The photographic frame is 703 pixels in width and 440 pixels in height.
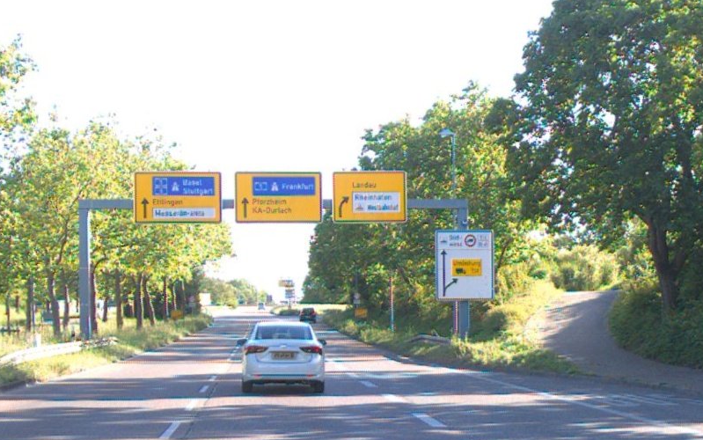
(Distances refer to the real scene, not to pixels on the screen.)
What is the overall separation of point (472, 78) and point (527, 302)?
11.9 m

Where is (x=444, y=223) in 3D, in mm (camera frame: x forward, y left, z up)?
(64954, -4274, -170)

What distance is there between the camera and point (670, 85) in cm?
3237

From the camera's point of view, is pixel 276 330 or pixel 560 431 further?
pixel 276 330

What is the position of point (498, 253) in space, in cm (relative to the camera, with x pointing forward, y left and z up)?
(6586, -684, -144)

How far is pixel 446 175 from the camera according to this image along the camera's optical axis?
64132 mm

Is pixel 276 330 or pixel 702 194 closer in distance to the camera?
pixel 276 330

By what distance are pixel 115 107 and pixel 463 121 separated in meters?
23.4

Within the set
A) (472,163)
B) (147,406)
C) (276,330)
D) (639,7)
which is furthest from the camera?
(472,163)

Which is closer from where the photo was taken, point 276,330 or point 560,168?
point 276,330

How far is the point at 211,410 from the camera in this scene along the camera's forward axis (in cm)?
2321

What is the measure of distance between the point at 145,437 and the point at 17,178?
49233 mm

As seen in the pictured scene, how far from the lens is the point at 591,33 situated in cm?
3779

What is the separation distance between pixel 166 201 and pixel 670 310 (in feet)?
75.4

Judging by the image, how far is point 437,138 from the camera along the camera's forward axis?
65346 millimetres

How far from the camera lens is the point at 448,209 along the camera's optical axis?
220 ft

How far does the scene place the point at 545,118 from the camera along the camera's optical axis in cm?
3917

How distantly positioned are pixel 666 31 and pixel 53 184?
3336 cm

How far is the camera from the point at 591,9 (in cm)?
3854

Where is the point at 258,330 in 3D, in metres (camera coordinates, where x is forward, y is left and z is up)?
(29.96, 1.96, -2.21)

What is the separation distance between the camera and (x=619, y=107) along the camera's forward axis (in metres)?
36.7

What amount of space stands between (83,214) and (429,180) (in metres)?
16.3

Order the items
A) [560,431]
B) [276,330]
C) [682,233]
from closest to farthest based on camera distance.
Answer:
[560,431] < [276,330] < [682,233]
